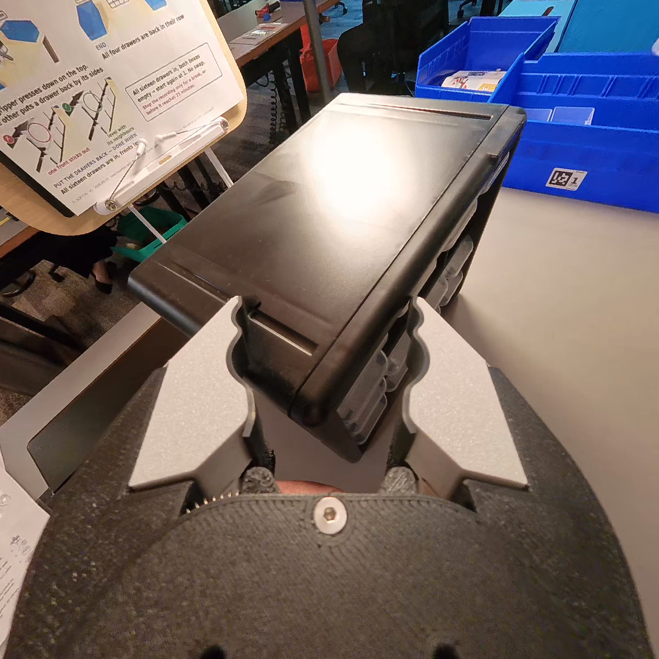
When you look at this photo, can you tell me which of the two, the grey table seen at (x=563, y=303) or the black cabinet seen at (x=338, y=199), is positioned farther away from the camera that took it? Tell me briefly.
Farther: the grey table

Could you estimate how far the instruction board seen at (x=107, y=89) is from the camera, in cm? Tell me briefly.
31 cm.

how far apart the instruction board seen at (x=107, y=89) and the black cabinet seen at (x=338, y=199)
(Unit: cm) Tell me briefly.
Somewhere around 34 cm.

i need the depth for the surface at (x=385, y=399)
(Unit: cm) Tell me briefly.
Depth: 29 cm.

